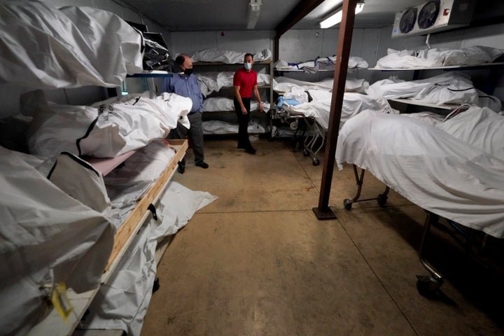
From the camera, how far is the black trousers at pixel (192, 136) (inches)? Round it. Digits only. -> 167
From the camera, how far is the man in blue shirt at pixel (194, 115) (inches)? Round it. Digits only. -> 163
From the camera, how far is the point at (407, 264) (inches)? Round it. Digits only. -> 98
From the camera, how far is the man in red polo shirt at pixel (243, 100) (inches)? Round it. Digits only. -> 197
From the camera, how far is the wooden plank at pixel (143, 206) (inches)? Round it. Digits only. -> 79
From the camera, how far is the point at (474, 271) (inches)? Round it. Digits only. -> 94
